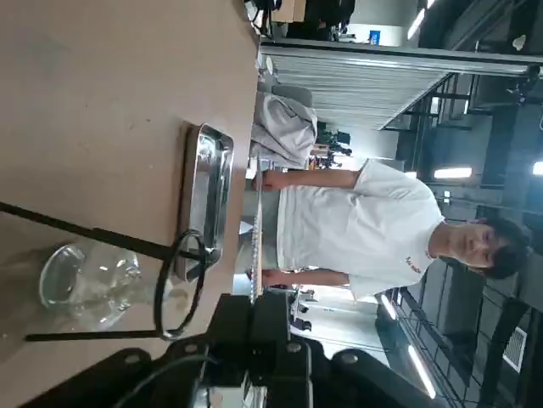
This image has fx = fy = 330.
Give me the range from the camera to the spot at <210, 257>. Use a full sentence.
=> In camera coordinates, the spot at <210, 257> has a depth of 680 mm.
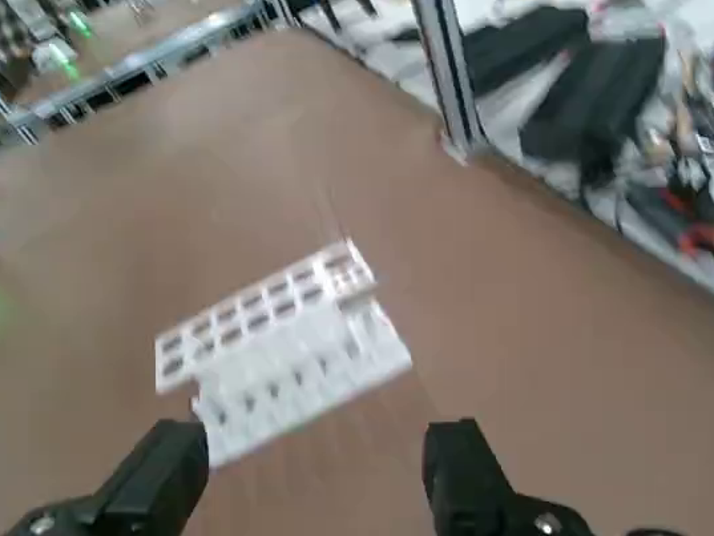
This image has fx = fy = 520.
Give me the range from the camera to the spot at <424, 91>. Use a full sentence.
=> In camera coordinates, the spot at <424, 91> has a depth of 953 mm.
